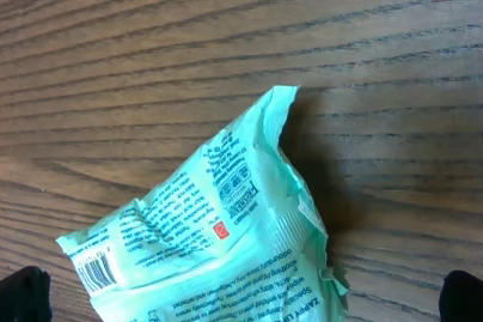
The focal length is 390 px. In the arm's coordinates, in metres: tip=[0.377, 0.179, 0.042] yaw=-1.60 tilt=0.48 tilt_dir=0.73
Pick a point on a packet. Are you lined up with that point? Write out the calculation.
Packet: at (211, 244)
Going straight down, the gripper lands at: (272, 266)
Offset right in the picture: about -0.022 m
Offset up in the picture: about 0.002 m
Picture right, in the arm's axes = (cos(yaw), sin(yaw)) = (cos(-1.60), sin(-1.60)) = (-0.029, -1.000)
Picture up, in the arm's axes = (-sin(yaw), cos(yaw)) = (1.000, -0.029)
Move = offset right * picture right + offset up * picture up = -0.022 * (-0.029, -1.000) + 0.002 * (1.000, -0.029) = (0.003, 0.022) m
Goal = tip + move = (0.377, 0.179) + (0.003, 0.022) = (0.380, 0.201) m
Length of the move = sqrt(0.003^2 + 0.022^2) = 0.022 m
Lined up (within 0.02 m)? 0.022 >= 0.02, so no
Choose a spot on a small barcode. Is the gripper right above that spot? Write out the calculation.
Small barcode: at (93, 272)
Going straight down, the gripper lands at: (272, 266)
Offset right in the picture: about -0.070 m
Offset up in the picture: about -0.015 m
Picture right, in the arm's axes = (cos(yaw), sin(yaw)) = (cos(-1.60), sin(-1.60)) = (-0.029, -1.000)
Picture up, in the arm's axes = (-sin(yaw), cos(yaw)) = (1.000, -0.029)
Move = offset right * picture right + offset up * picture up = -0.070 * (-0.029, -1.000) + (-0.015) * (1.000, -0.029) = (-0.013, 0.070) m
Goal = tip + move = (0.377, 0.179) + (-0.013, 0.070) = (0.364, 0.249) m
Length of the move = sqrt((-0.013)^2 + 0.070^2) = 0.071 m
Lined up (within 0.02 m)? 0.071 >= 0.02, so no
